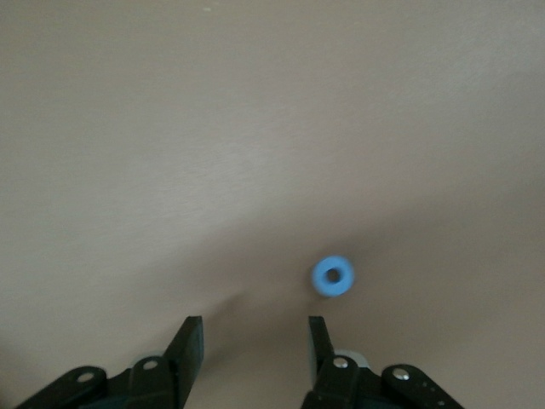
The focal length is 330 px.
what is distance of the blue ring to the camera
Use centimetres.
It's about 21.2 cm away.

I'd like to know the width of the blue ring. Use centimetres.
Looks like 2.7 cm.

